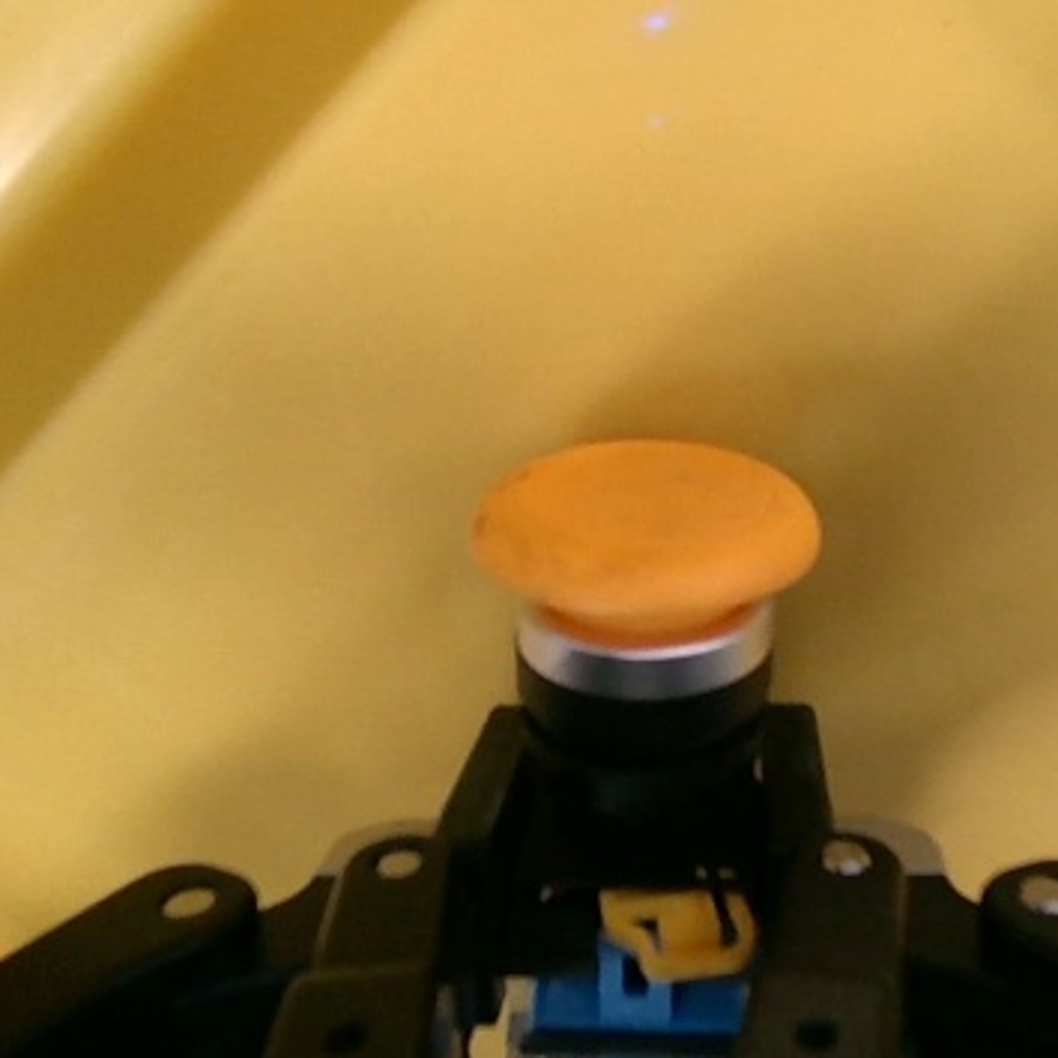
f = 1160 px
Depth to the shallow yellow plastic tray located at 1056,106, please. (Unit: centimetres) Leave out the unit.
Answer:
13.5
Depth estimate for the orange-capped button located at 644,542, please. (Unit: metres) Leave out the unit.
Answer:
0.124
